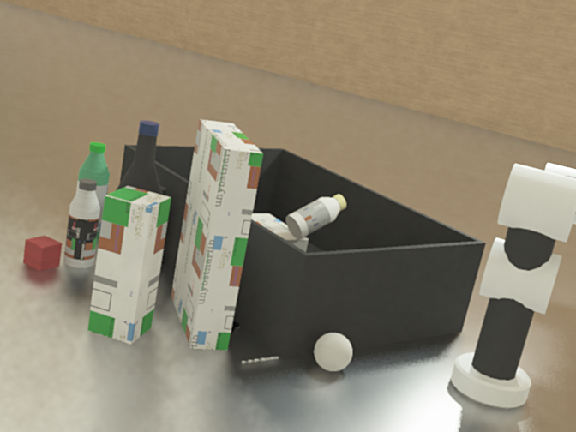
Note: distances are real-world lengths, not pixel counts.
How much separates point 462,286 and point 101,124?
1.48 meters

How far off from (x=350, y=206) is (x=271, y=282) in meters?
0.48

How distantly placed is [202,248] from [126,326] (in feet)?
0.52

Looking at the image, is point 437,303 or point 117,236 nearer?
point 117,236

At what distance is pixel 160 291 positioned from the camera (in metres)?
1.42

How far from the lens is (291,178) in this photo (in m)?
1.86

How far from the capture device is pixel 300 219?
1535 millimetres

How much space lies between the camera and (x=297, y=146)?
281.6cm

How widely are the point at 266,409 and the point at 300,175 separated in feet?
2.65

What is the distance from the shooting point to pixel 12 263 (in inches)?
55.57

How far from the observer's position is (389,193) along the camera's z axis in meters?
2.41

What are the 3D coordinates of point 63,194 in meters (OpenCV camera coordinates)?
(-0.498, -0.048, 1.832)

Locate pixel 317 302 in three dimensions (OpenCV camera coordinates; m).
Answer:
(0.044, 0.130, 1.259)

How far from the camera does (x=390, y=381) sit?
4.132ft

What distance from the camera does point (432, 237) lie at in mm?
1541

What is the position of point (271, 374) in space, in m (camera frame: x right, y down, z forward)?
(-0.024, 0.229, 1.209)

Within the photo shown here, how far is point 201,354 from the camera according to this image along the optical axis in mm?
1226

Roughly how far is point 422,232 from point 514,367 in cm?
37.0

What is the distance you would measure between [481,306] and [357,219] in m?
0.30
